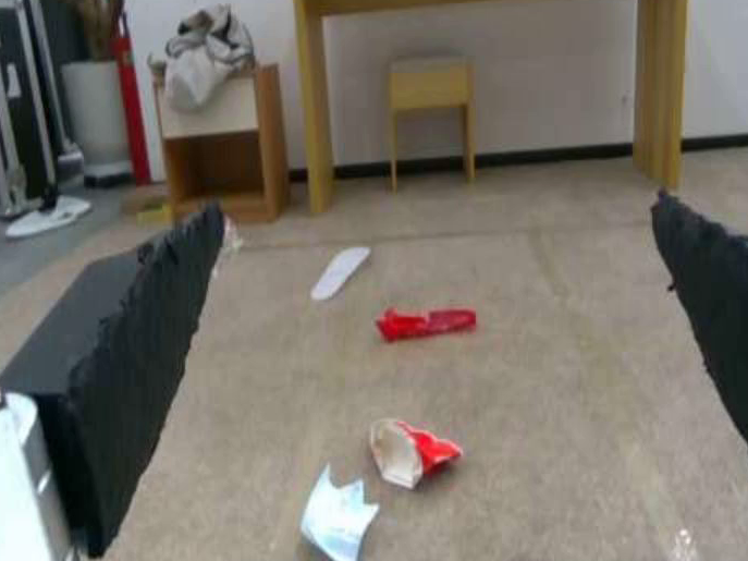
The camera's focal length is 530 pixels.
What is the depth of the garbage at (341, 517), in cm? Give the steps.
Physical size ≈ 9.0 cm
Opposite edges: (307, 503), (366, 528)
Size in pixels = √((366 − 307)² + (528 − 503)²) = 64 px
Depth = focal length × physical size / size in pixels = 530 × 9.0 / 64 = 74.5 cm
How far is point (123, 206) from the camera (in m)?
2.345
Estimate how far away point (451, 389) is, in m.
1.043
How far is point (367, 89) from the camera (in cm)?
240.8
